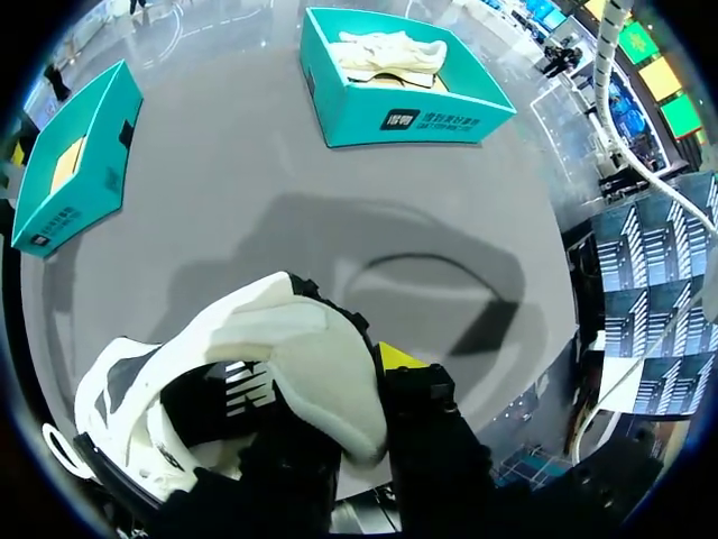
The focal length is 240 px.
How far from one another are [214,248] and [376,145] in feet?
1.047

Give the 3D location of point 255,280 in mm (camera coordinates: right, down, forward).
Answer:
(-147, 29, 306)

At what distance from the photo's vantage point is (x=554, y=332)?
0.473 m

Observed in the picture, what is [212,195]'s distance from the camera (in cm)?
30.3

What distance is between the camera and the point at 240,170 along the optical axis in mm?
321

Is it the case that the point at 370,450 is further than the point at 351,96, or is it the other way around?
the point at 351,96

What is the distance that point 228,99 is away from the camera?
329 mm

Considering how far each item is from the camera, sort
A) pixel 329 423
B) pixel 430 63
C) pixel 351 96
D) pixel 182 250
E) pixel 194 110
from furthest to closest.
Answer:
pixel 430 63 > pixel 194 110 > pixel 182 250 > pixel 351 96 > pixel 329 423

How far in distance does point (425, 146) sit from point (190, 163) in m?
0.438

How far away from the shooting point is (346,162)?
0.371 m

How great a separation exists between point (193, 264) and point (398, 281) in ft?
1.027

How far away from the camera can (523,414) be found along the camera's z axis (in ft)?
4.428

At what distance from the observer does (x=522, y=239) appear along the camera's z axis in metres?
0.468

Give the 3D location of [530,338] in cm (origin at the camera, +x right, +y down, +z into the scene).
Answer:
(39.9, 18.7, 43.7)

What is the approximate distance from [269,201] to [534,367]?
68.1 centimetres

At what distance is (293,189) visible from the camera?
340 mm

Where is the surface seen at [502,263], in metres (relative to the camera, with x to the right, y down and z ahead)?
(0.294, 0.008, 0.435)

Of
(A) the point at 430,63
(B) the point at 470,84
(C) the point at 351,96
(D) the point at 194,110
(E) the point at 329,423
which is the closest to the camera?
(E) the point at 329,423

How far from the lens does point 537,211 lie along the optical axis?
51.1 cm

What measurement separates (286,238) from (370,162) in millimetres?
192

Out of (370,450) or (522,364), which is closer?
(370,450)

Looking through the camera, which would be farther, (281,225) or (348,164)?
(348,164)

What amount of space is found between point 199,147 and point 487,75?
59.7 cm
